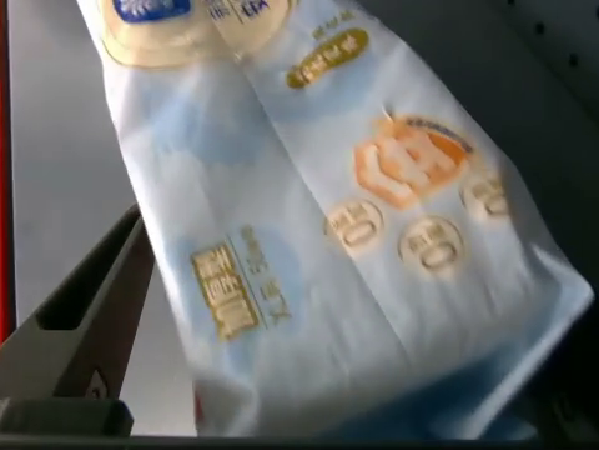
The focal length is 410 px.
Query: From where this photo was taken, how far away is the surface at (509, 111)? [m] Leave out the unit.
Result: 0.202
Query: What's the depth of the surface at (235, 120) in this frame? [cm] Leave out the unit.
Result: 9.0
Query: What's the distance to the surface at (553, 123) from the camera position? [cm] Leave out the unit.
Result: 19.4
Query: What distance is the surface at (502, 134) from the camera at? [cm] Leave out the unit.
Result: 19.8
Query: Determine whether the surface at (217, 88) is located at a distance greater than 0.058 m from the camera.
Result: yes
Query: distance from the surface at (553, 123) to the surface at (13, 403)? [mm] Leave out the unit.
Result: 221
